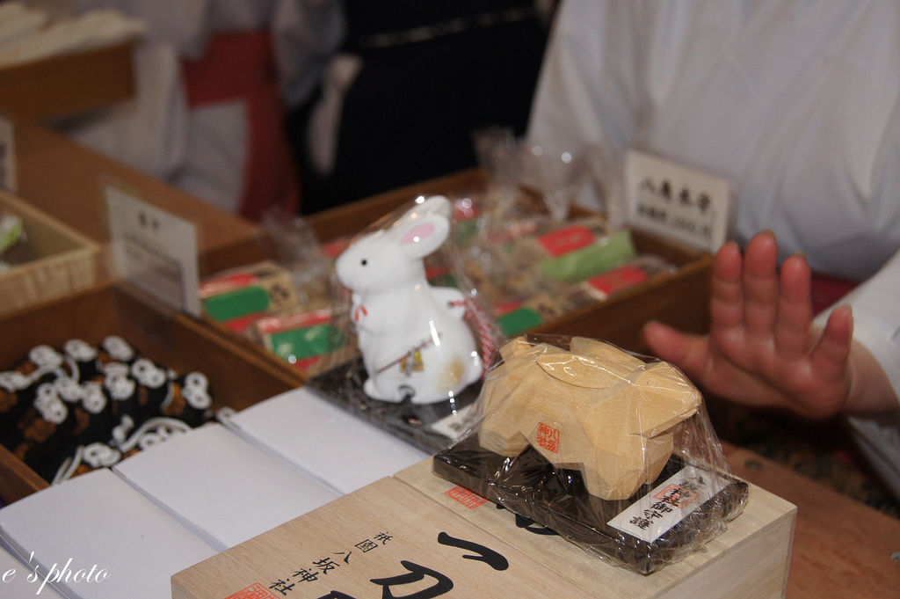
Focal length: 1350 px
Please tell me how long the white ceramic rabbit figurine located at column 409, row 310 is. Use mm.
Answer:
94 mm
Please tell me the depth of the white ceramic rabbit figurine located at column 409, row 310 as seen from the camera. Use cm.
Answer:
69.5 cm
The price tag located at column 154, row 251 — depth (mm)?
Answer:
860 mm
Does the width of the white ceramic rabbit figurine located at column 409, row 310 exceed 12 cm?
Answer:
No
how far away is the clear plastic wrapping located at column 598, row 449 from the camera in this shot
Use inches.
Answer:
22.9 in
